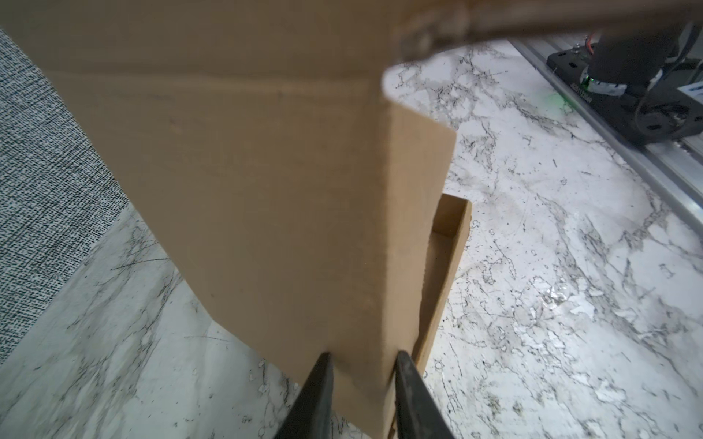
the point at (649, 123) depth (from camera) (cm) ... 25
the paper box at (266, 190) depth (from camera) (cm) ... 6
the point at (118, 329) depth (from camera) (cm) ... 26
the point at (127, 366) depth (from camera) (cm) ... 23
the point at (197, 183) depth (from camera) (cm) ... 8
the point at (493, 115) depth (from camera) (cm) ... 32
